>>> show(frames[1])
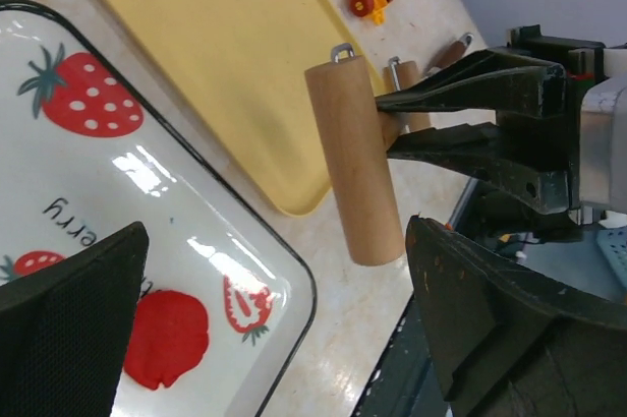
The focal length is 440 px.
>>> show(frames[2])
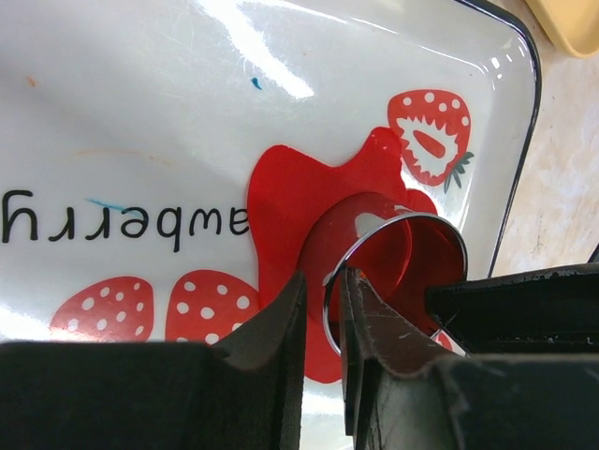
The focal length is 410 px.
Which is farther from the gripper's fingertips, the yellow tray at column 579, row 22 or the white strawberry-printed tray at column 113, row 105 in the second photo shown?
The yellow tray
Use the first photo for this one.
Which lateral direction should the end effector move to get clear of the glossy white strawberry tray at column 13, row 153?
Right
